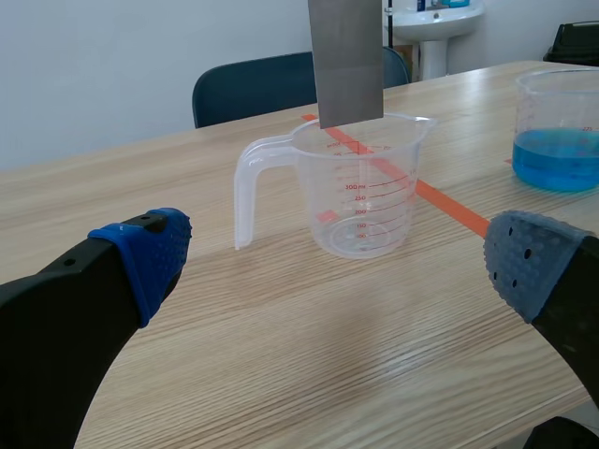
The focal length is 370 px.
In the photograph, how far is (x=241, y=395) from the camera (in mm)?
188

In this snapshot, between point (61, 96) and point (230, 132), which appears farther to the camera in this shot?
point (61, 96)

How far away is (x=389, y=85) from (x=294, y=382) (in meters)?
0.696

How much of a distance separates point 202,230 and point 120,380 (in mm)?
157

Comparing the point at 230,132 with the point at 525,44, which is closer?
the point at 230,132

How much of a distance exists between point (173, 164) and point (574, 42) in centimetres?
262.6

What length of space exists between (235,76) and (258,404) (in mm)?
657

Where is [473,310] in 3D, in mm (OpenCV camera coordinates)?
(101, 47, 218)

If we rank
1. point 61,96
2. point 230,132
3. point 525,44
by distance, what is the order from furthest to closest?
point 525,44, point 61,96, point 230,132

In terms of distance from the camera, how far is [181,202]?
0.393 m

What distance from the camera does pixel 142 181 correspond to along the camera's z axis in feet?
1.497

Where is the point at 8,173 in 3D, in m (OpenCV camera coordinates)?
(-0.443, -0.087, 0.548)

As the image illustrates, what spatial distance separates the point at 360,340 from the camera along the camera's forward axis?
0.210 m

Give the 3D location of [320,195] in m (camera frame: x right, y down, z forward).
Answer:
(0.012, -0.023, 0.245)

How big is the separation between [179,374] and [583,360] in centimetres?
18.7

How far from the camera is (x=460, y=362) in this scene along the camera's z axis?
18.9cm

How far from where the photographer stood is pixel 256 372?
0.199 meters

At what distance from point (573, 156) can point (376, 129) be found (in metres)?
0.166

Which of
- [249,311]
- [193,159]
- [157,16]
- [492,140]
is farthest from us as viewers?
[157,16]

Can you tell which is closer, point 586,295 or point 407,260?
point 586,295

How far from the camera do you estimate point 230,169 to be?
45.6cm

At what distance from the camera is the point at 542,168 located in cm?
31.3

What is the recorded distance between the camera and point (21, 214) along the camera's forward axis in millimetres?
416
